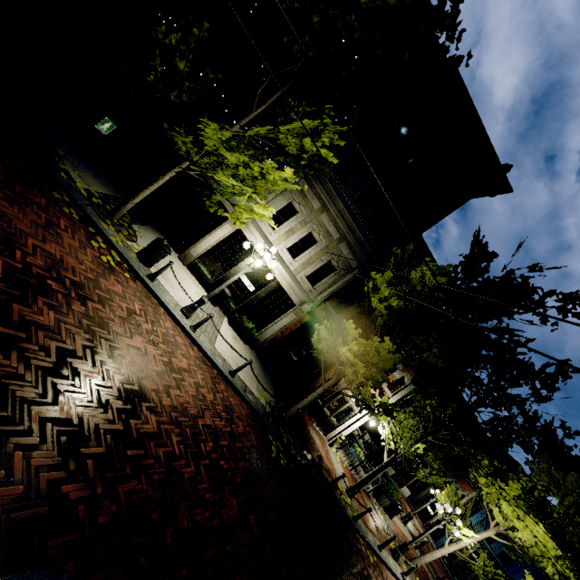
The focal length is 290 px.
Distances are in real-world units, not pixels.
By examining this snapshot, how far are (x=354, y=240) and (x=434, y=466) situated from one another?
3018 cm

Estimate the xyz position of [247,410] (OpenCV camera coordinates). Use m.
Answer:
(-1.38, 3.92, 9.48)

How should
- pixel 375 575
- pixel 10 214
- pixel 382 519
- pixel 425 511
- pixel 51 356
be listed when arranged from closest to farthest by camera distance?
pixel 51 356 → pixel 10 214 → pixel 375 575 → pixel 382 519 → pixel 425 511

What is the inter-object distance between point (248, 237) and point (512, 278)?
9.64 m

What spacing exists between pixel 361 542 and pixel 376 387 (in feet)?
20.8

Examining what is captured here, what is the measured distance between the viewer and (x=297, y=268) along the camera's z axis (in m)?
13.4

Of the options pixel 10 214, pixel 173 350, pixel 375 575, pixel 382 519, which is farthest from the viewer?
pixel 382 519

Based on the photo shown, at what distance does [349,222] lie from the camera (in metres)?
13.1

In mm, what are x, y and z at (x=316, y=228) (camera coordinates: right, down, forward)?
(1219, -2788, 13219)

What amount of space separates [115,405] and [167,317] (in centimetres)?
393

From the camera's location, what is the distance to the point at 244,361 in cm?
1185

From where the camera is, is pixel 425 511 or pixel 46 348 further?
pixel 425 511

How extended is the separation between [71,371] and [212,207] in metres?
5.18

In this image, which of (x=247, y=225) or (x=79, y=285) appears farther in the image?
(x=247, y=225)

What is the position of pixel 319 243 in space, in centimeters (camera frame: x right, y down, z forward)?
(136, -216, 1342)

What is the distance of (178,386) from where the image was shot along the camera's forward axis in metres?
6.84

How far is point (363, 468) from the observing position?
58.6ft

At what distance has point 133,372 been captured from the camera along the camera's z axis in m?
5.73

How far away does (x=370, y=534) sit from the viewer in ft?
39.9

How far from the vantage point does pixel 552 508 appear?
39.8 feet

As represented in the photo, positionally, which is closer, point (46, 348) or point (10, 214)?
point (46, 348)

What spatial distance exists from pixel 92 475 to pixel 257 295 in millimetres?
10053

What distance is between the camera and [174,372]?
7.05 m
